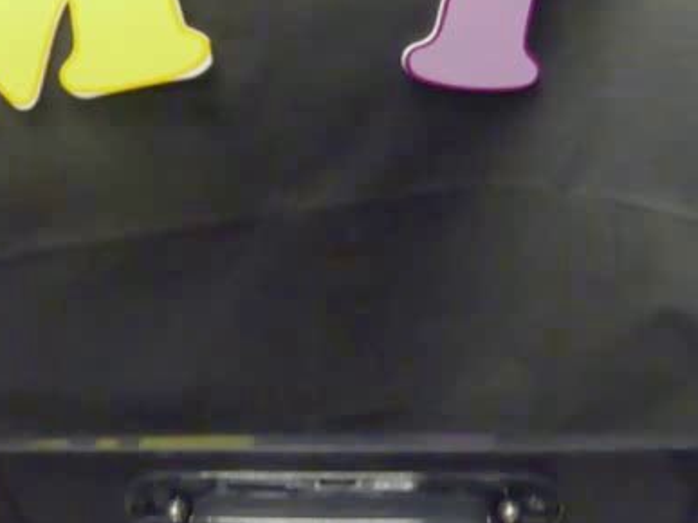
Can you measure point [390, 271] to point [150, 417]? Report lengths in millimetres. No need to be exact.
It comes to 369mm.
Not the pixel distance, the real one: how far is point [592, 168] from point [186, 280]? Report lengths in millimetres. No need to be exact.
Around 444mm.
Give me the direct distance from point [47, 271] to point [266, 275]. Report lengths in millimetres. No need to be exact.
247mm
